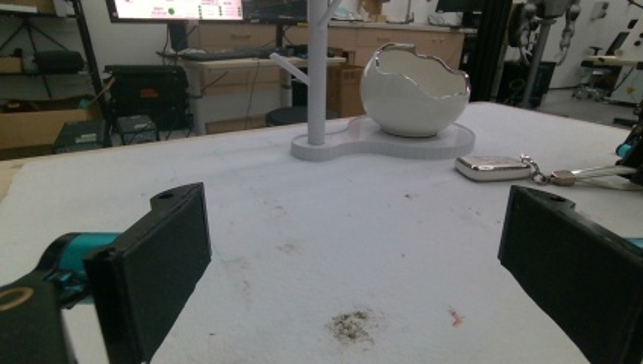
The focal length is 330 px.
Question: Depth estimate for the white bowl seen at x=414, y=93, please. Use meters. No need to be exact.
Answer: 0.37 meters.

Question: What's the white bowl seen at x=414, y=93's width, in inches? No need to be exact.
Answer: 5 inches.

